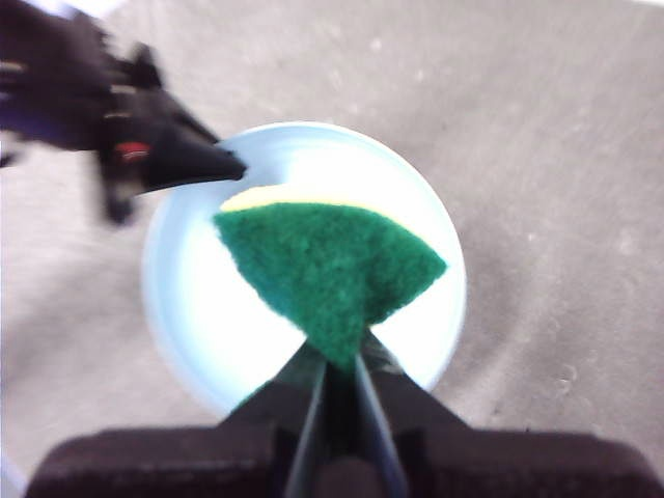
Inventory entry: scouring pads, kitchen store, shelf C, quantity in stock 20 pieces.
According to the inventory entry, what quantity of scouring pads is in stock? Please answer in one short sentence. There are 20 pieces in stock.
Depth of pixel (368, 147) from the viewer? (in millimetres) The depth is 345 mm.
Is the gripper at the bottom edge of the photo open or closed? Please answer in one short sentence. The gripper is closed on the green and yellow item.
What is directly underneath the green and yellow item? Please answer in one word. Plate
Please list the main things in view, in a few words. Sponge, plate, dark gripper parts, greyish-brown surface.
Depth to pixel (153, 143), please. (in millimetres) Pixel (153, 143) sits about 289 mm away.
